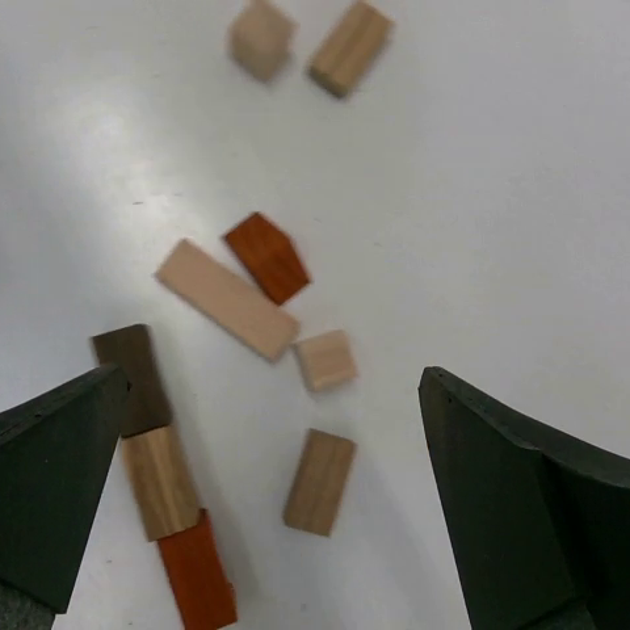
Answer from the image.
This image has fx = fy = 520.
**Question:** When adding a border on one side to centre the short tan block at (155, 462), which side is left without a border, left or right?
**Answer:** right

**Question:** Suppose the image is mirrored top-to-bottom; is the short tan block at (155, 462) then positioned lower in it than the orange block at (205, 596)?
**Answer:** yes

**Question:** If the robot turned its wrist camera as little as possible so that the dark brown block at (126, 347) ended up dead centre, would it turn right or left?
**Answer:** left

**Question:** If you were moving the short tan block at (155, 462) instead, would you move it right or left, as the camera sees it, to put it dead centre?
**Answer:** right

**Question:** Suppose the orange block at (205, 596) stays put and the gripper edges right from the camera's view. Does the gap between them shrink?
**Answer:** no

